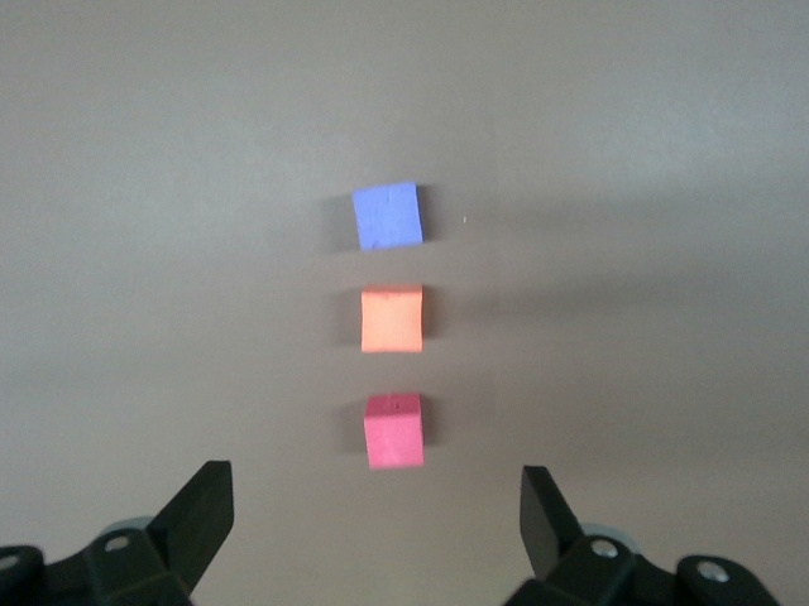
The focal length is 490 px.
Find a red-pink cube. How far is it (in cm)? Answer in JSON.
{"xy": [393, 432], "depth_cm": 52.3}
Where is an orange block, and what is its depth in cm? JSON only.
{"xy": [391, 320], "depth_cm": 49.9}
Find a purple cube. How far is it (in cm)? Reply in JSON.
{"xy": [386, 215], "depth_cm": 47.5}
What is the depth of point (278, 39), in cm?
49.6
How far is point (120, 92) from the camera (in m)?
0.508
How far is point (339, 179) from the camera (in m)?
0.526
